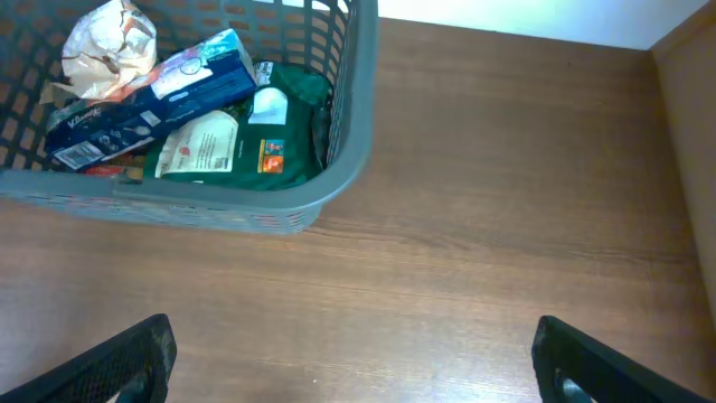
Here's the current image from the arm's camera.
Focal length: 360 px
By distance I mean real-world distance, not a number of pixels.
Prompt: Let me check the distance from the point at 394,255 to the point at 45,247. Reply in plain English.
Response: I get 48.7 cm.

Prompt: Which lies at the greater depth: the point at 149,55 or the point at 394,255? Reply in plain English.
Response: The point at 394,255 is more distant.

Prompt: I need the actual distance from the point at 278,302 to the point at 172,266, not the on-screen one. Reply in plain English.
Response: About 15.5 cm apart.

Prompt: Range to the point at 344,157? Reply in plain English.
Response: Somewhere near 26.6 cm.

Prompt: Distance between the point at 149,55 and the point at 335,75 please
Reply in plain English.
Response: It's about 22.8 cm.

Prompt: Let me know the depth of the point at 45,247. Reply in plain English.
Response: About 49.7 cm.

